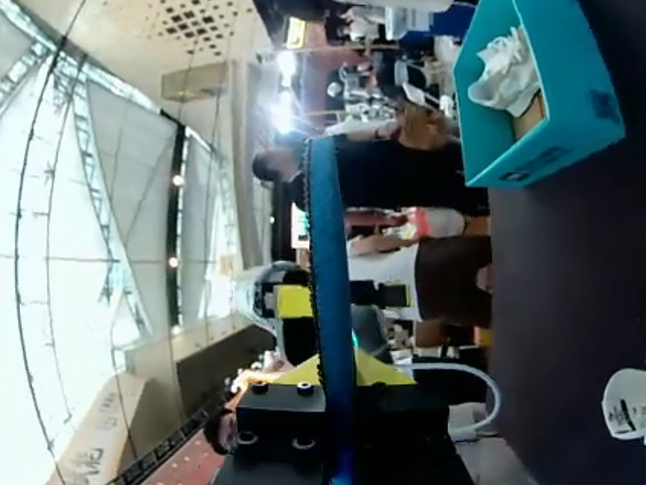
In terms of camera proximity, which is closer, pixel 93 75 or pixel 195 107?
pixel 93 75

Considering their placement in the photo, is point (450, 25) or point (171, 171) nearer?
point (450, 25)

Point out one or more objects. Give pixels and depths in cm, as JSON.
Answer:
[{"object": "insole", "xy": [325, 255], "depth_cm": 9.0}]

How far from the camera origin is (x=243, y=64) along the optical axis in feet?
18.192

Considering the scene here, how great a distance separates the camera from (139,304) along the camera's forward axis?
4680mm

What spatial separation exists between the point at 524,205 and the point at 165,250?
5.778 metres

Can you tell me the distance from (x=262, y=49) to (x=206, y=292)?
5052 millimetres

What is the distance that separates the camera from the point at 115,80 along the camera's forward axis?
14.108 ft

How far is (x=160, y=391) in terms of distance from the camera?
15.154 ft

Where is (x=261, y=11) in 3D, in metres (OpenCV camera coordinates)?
(-1.315, -4.572, 5.112)

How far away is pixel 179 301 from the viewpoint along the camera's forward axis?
5496 mm

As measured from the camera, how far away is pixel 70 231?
11.889ft

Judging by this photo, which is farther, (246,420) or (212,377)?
(212,377)

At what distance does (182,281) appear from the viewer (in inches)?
222.41

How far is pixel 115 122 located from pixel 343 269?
5945mm

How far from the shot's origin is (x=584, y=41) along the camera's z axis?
0.876ft

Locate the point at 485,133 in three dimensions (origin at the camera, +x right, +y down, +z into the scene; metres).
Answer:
(0.365, -0.247, 0.630)

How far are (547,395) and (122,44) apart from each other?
22.633 feet
